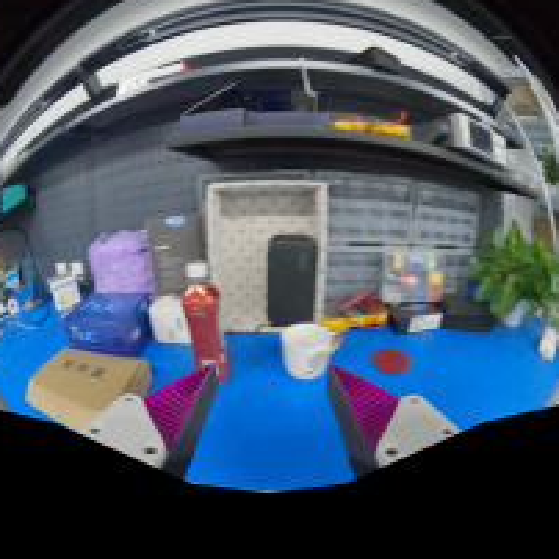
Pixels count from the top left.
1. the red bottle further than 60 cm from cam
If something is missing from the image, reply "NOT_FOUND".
no
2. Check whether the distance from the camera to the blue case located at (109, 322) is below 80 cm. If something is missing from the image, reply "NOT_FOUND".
yes
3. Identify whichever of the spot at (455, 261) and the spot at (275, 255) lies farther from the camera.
the spot at (455, 261)
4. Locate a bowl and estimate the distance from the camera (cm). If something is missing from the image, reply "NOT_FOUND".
NOT_FOUND
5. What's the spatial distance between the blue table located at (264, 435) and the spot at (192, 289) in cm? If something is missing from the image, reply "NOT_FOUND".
24.9 cm
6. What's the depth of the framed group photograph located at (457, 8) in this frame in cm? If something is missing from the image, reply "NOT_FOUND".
NOT_FOUND
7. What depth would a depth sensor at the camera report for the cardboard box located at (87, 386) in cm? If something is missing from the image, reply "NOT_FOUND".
28.1 cm
